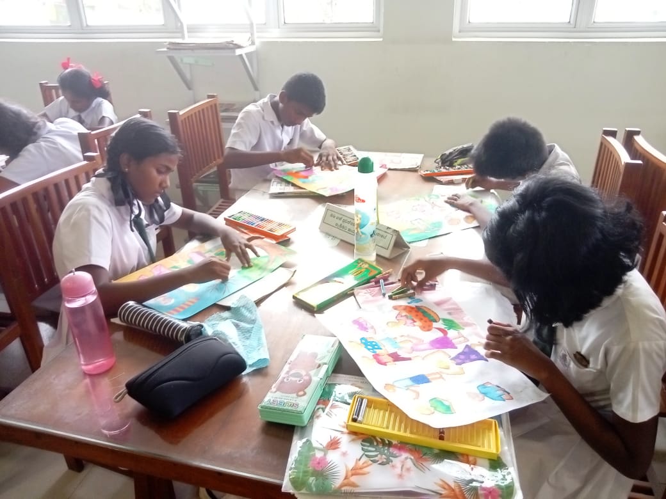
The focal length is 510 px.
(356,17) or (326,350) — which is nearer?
(326,350)

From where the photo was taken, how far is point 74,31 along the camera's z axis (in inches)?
121

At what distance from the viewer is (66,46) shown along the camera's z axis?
2.93m

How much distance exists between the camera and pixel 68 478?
146cm

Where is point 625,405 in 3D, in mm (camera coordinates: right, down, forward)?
(428, 228, 740)

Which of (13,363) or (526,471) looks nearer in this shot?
(526,471)

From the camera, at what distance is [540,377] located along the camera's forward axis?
76cm

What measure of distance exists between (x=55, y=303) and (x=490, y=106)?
82.8 inches

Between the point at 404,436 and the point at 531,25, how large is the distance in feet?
8.20

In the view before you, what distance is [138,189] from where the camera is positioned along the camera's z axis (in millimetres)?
1248

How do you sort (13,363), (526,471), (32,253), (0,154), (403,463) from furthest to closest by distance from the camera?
1. (0,154)
2. (13,363)
3. (32,253)
4. (526,471)
5. (403,463)

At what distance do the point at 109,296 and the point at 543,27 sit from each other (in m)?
2.46

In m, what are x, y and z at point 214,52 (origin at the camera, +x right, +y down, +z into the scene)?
(-0.58, -0.97, 2.50)

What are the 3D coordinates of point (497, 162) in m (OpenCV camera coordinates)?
(0.49, -0.26, 1.50)

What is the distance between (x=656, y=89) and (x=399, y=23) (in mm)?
1238

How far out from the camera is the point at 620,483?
32.3 inches

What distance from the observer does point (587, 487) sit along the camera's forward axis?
2.65 feet

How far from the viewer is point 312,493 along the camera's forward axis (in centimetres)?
60

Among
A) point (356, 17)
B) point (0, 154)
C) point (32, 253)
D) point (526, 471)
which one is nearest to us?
point (526, 471)

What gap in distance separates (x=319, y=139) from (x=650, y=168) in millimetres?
1263

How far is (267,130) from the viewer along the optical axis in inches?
80.3

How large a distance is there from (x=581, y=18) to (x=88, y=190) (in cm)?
243

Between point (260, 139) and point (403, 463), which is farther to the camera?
point (260, 139)
